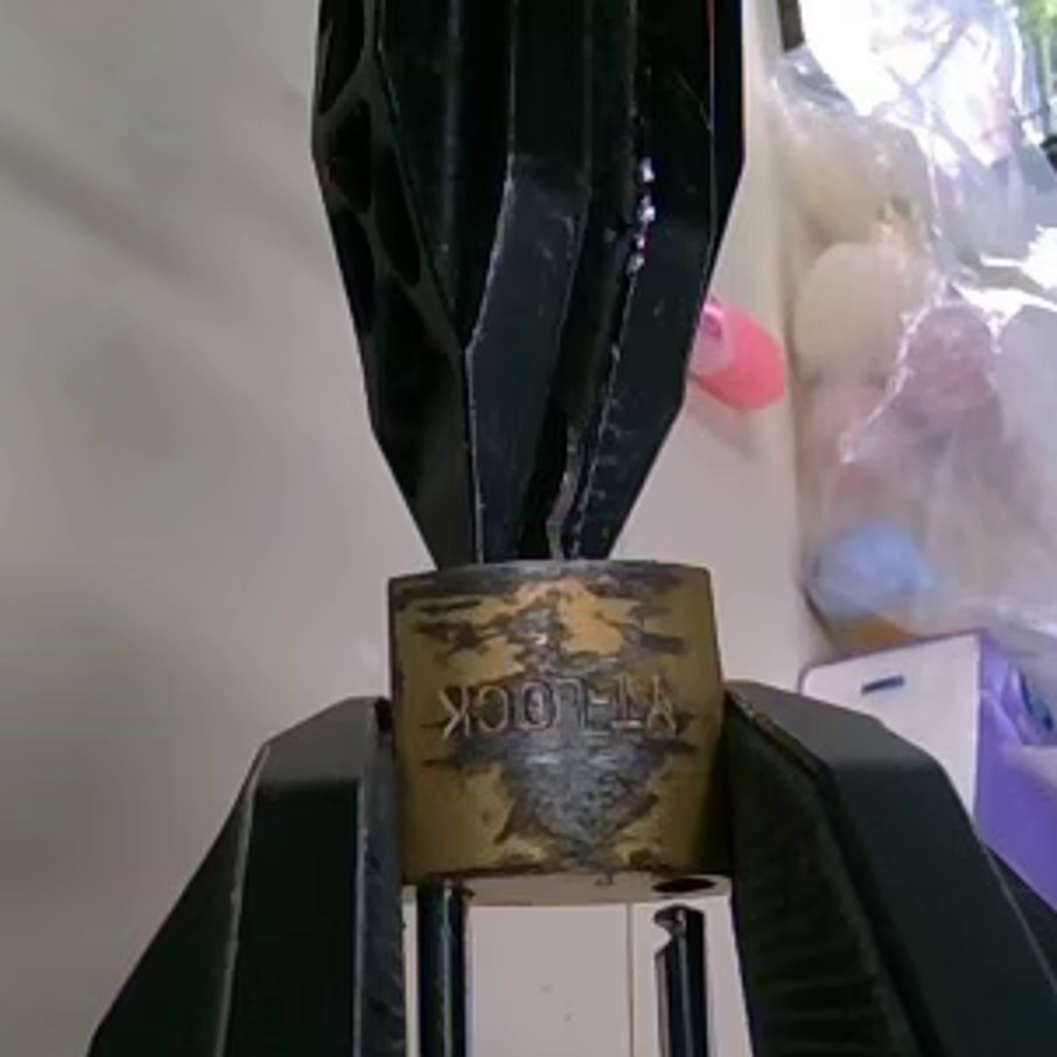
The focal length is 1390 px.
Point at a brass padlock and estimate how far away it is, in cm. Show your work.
Pixel: (558, 726)
Edges: (393, 727), (718, 716)
Size in the image = sqrt((718 - 393)^2 + (727 - 716)^2) = 325 px
Actual size ≈ 2.2 cm
Distance from the camera = focal length * actual size / size in the image = 1390 * 2.2 / 325 = 9.4 cm
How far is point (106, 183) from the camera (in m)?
0.260
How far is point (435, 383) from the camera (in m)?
0.105
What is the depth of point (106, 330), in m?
0.250
